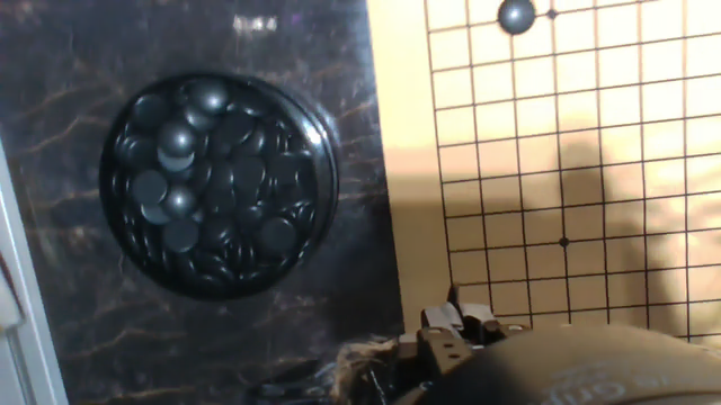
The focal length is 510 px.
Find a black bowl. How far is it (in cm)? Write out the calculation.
Location: (219, 169)
Opposite edges: (99, 187), (337, 187)
Size in the image = 337 - 99 = 238 px
Actual size: about 13.5 cm
Depth = focal length * actual size / size in the image = 510 * 13.5 / 238 = 28.9 cm
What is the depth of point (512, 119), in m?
0.308
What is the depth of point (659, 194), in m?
0.307
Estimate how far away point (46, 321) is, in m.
0.371
